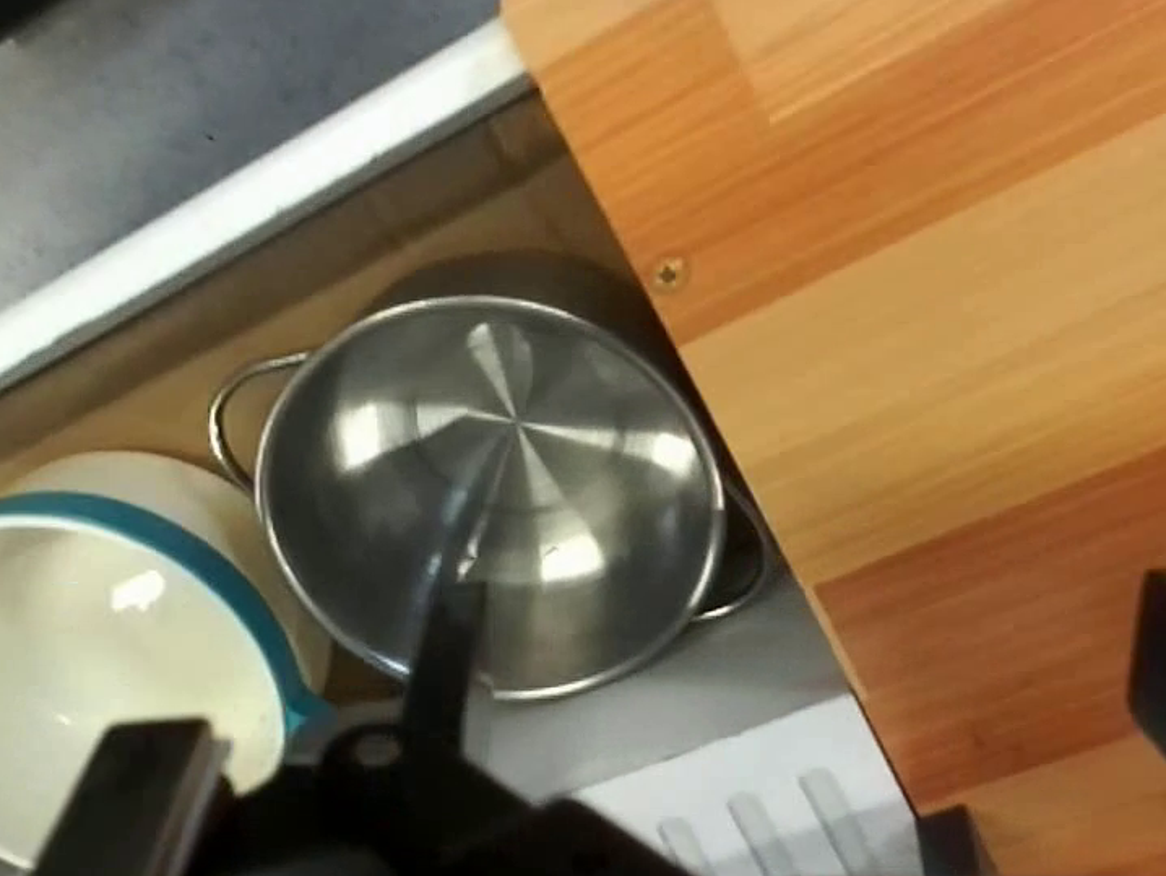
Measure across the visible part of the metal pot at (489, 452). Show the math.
True size ≈ 12.0 cm
Opposite edges: (384, 294), (600, 683)
Size in pixels = √((600 − 384)² + (683 − 294)²) = 445 px
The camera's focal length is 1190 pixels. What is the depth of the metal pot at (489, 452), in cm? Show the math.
Distance from the camera = focal length × true size ÷ size in pixels = 1190 × 12.0 ÷ 445 = 32.1 cm
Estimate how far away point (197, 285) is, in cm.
34.7
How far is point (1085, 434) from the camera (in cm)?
23.8
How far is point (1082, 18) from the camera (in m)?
0.212
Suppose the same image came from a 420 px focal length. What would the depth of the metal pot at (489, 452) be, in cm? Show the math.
Distance from the camera = focal length × true size ÷ size in pixels = 420 × 12.0 ÷ 445 = 11.3 cm
